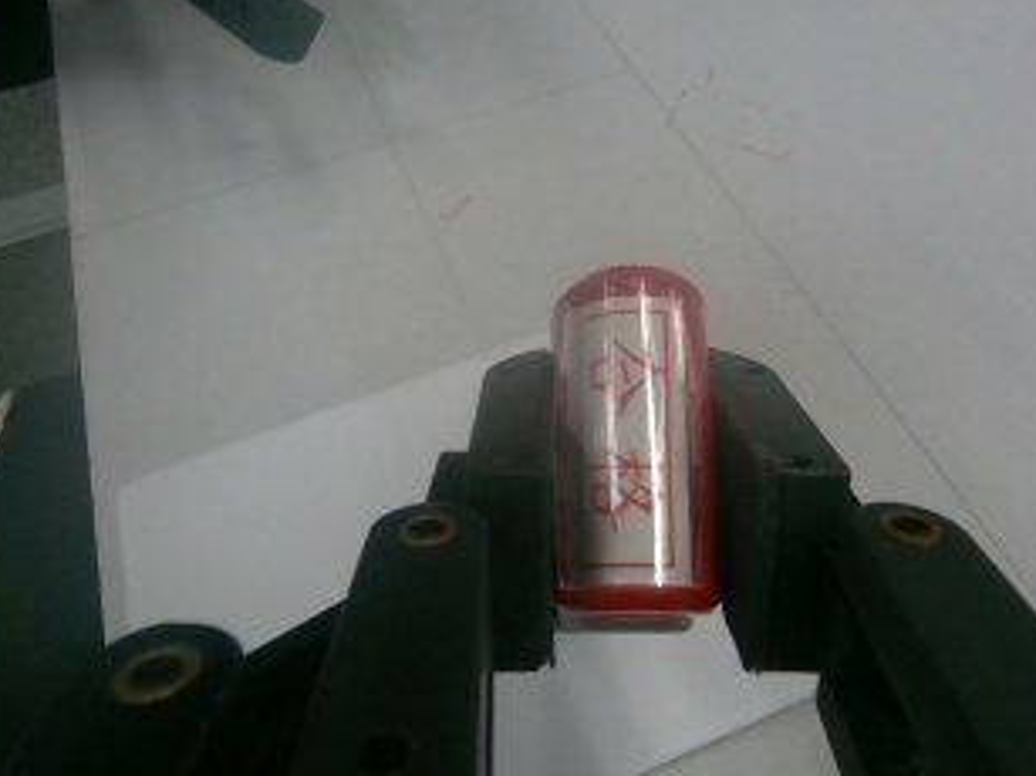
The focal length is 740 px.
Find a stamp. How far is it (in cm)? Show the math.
Location: (632, 443)
Edges: (630, 267), (638, 611)
Size in the image = sqrt((638 - 630)^2 + (611 - 267)^2) = 344 px
Actual size: about 4.2 cm
Distance = focal length * actual size / size in the image = 740 * 4.2 / 344 = 9.0 cm
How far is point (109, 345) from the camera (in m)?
0.208
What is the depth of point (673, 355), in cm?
9.2
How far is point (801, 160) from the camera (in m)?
0.241
